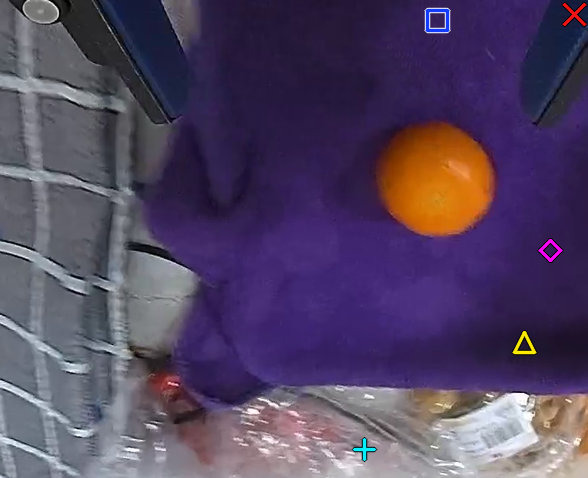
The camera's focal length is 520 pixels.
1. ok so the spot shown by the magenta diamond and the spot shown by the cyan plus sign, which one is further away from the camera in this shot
The spot shown by the cyan plus sign is further.
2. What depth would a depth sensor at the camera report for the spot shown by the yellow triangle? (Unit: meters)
Estimated at 0.235 m.
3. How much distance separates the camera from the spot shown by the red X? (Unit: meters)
0.072 m.
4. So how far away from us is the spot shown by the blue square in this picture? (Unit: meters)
The spot shown by the blue square sits about 0.155 m away.
